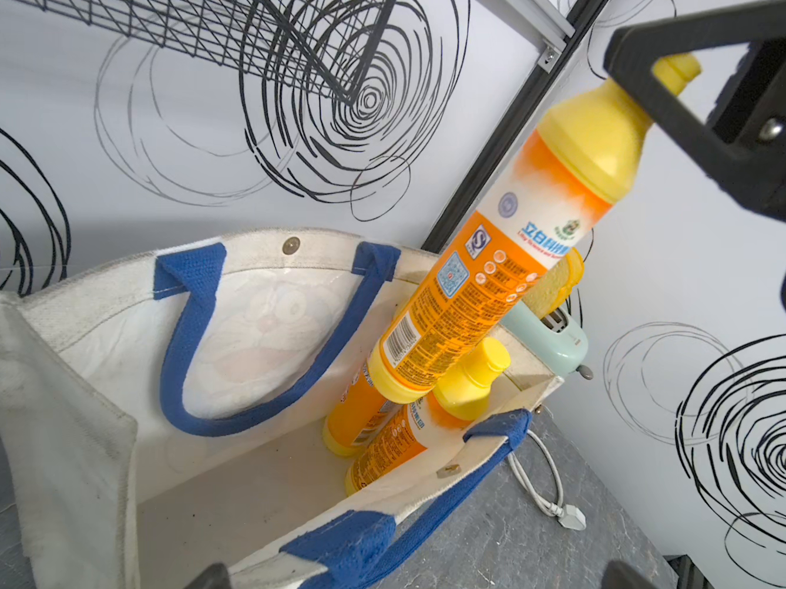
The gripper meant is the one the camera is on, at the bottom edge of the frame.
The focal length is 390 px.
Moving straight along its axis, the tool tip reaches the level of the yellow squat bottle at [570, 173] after 127 millimeters.
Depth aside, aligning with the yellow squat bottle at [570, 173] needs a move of 68 millimeters right and 76 millimeters up.
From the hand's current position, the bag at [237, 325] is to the left.
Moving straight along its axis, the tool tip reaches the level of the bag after 203 millimeters.
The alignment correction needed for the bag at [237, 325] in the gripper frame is 130 millimeters left and 25 millimeters down.
